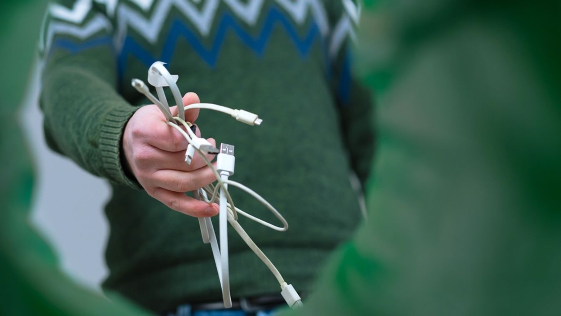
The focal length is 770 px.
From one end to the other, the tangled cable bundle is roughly 22.1 cm.
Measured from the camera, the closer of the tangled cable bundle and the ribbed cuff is the tangled cable bundle.
